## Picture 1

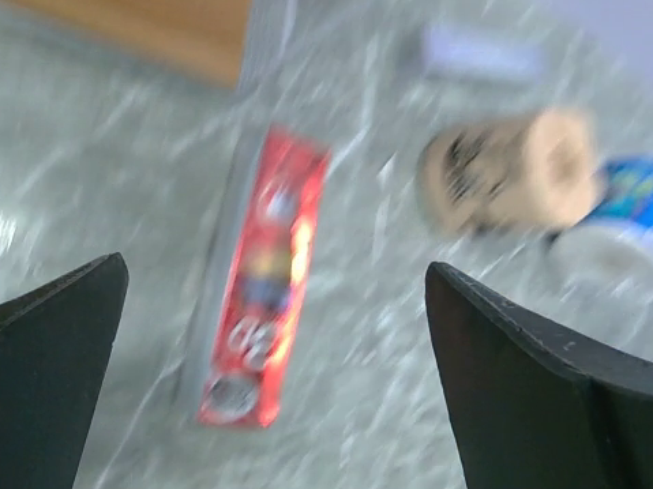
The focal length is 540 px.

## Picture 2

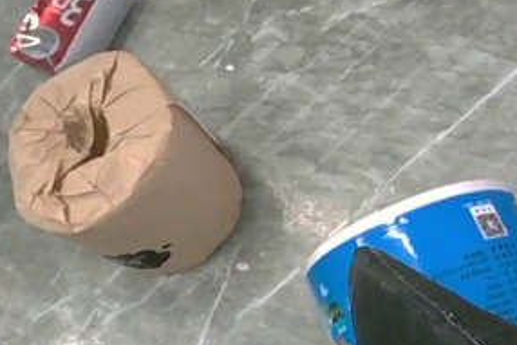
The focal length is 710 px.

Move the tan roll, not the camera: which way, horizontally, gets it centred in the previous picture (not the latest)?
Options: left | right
left
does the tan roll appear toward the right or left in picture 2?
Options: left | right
left
